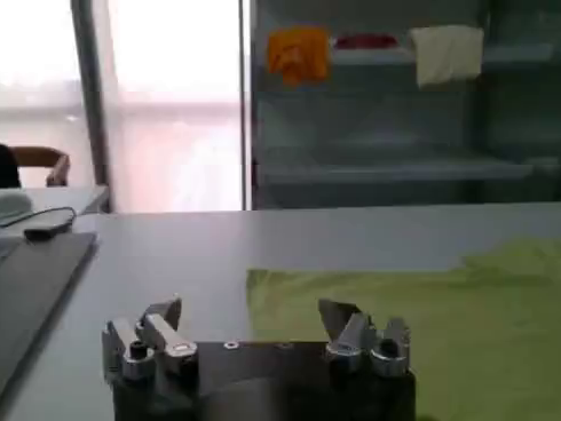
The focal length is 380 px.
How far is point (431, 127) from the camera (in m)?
1.55
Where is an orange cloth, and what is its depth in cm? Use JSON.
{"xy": [298, 54], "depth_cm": 109.1}
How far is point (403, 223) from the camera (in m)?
0.62
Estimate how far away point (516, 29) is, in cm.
132.6
